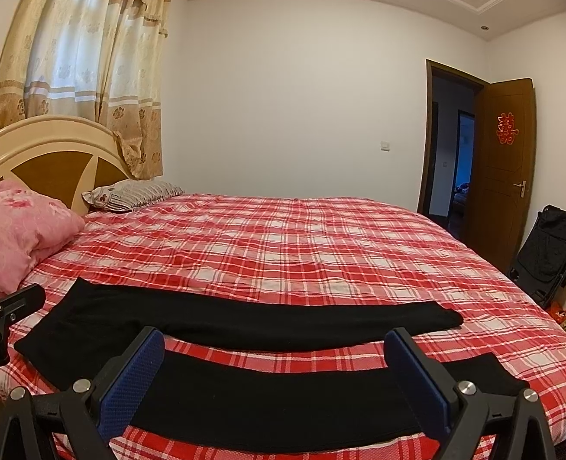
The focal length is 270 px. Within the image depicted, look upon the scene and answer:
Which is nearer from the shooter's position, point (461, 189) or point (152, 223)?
point (152, 223)

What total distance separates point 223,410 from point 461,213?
14.840 ft

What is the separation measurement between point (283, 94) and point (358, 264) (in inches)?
78.72

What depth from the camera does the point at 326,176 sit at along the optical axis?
2.39m

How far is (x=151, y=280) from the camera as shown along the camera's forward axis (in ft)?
1.85

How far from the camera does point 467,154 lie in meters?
3.63

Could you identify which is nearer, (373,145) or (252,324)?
(252,324)

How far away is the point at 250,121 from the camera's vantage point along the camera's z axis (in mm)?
2271

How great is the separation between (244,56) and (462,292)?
2.48 metres

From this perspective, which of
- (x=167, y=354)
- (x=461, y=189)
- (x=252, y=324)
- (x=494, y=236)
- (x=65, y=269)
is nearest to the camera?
(x=167, y=354)

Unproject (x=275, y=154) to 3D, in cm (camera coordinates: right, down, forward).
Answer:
(-6.3, -68.7, 235.1)

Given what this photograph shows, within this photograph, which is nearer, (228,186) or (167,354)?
(167,354)

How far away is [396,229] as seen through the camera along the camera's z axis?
107.7 cm

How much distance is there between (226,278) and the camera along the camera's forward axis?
24.01 inches

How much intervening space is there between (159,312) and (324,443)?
368mm

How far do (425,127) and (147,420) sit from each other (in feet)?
9.31

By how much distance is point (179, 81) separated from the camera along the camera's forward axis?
215.5 centimetres

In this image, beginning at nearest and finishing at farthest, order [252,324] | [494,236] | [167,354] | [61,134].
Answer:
1. [167,354]
2. [252,324]
3. [61,134]
4. [494,236]

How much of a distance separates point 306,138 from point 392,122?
2.803ft

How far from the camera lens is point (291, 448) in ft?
0.71

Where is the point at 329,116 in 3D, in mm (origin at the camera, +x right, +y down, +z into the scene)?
(429, -1040, 2251)

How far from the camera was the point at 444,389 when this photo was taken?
0.06m

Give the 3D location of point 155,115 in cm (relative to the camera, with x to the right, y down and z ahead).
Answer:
(-92.7, -86.4, 167.8)
